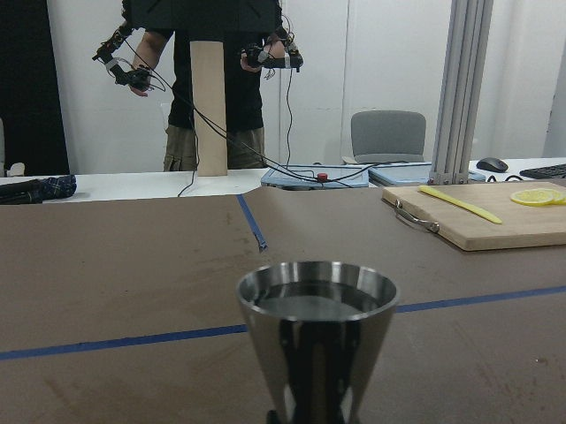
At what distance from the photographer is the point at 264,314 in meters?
0.176

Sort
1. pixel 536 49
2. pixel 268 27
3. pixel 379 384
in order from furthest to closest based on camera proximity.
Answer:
pixel 536 49, pixel 268 27, pixel 379 384

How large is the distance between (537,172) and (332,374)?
4.623ft

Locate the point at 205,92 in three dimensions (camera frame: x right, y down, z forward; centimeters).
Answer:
(-23.2, -36.4, 122.4)

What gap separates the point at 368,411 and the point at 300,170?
3.346 ft

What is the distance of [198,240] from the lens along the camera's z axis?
513 mm

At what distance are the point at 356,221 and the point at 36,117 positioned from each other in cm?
215.4

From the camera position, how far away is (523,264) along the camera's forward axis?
1.488ft

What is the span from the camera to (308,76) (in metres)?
2.577

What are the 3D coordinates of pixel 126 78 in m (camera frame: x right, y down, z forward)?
(-0.516, -0.449, 1.353)

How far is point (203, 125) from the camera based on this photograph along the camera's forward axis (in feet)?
4.096

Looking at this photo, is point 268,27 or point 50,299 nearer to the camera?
point 50,299

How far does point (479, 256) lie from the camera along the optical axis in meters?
0.473

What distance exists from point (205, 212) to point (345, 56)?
7.446ft

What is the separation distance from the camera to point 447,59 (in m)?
0.715

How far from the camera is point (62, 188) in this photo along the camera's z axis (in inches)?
40.48

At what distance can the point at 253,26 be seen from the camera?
119.2 cm

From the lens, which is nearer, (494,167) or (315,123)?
(494,167)

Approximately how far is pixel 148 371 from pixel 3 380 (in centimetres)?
9.4

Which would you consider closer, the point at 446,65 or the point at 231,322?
the point at 231,322

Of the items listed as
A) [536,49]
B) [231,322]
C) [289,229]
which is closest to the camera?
[231,322]

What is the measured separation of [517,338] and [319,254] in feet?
0.704

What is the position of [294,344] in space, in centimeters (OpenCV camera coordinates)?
(0.4, 5.4, 17.3)
